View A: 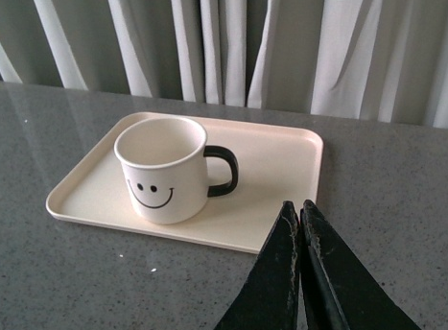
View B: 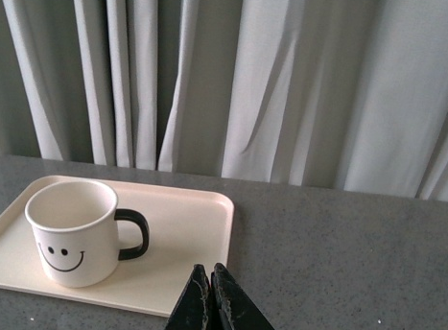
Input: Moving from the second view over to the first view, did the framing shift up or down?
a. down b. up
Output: a. down
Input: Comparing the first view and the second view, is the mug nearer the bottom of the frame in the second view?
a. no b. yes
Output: b. yes
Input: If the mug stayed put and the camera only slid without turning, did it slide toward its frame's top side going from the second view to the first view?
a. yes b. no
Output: b. no
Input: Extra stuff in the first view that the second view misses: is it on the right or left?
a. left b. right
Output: a. left
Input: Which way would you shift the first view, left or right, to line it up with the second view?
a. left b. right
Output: a. left
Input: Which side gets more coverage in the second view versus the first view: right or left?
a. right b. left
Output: a. right
